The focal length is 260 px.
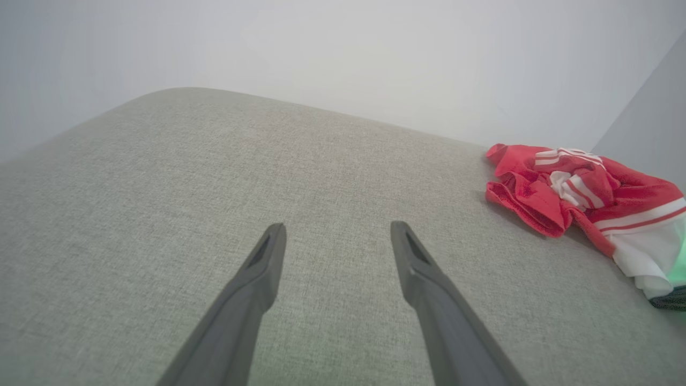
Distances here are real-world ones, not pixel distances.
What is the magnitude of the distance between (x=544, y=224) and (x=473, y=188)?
71 mm

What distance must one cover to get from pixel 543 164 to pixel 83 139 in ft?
1.65

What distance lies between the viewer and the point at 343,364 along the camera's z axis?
149mm

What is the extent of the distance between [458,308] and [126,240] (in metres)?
0.22

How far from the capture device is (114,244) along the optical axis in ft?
0.59

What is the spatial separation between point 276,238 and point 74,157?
28.9 cm

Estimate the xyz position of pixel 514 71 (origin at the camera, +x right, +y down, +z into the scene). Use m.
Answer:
(0.356, -0.233, 0.531)

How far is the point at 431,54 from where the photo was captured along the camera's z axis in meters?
0.53

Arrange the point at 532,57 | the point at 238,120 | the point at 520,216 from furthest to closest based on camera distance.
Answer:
the point at 532,57 > the point at 238,120 > the point at 520,216

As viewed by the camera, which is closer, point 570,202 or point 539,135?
point 570,202

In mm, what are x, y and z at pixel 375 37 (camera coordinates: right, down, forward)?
(69, -295, 524)

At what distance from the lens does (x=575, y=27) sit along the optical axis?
474mm

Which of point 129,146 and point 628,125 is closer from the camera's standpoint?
point 129,146

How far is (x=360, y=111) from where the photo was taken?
2.005ft

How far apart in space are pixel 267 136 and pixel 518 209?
278mm

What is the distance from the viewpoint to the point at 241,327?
6.4 centimetres

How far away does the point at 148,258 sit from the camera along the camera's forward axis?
177 millimetres

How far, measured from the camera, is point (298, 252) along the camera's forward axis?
0.638 feet

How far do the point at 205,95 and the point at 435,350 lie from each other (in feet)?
1.46

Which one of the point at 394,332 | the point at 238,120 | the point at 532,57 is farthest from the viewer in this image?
the point at 532,57

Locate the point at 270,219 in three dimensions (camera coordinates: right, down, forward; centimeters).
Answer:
(-5.8, 2.8, 21.4)

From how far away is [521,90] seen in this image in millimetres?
550

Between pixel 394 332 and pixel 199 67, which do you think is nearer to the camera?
pixel 394 332
